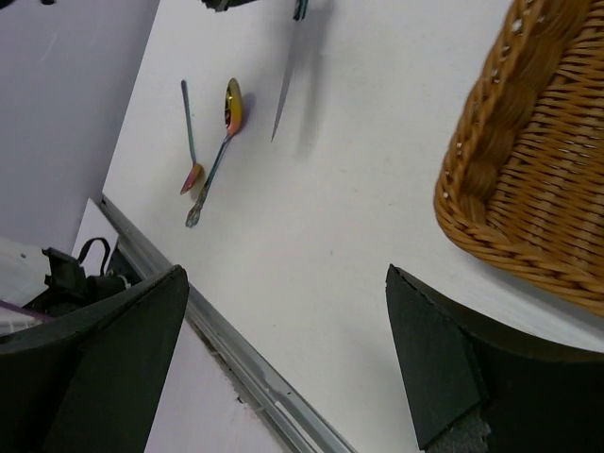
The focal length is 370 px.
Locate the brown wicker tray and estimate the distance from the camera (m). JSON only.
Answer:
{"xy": [538, 171], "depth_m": 0.239}

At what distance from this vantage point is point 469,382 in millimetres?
77

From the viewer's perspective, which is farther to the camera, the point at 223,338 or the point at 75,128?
the point at 75,128

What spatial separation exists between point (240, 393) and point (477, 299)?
0.27m

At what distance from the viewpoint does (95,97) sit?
2.344 feet

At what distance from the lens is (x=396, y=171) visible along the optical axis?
314mm

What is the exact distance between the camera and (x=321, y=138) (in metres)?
0.37

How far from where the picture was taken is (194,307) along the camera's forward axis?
1.574 feet

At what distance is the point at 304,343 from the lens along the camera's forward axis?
35.5 centimetres

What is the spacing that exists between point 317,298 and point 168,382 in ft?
0.90

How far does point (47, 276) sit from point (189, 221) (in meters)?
0.19

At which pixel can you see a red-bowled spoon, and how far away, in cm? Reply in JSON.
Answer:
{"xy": [192, 176], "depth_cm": 50.1}

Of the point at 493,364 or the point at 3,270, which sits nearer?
the point at 493,364

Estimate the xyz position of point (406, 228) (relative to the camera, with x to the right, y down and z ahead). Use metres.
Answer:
(0.085, -0.003, 0.301)

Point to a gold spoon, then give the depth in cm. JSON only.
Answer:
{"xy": [233, 104], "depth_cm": 44.3}

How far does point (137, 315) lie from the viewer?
0.10 meters

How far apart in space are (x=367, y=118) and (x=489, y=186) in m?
0.14

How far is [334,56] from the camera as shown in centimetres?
37.7

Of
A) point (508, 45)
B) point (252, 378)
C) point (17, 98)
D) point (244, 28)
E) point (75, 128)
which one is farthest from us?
point (75, 128)

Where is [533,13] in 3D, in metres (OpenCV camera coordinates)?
(0.131, -0.124, 0.207)
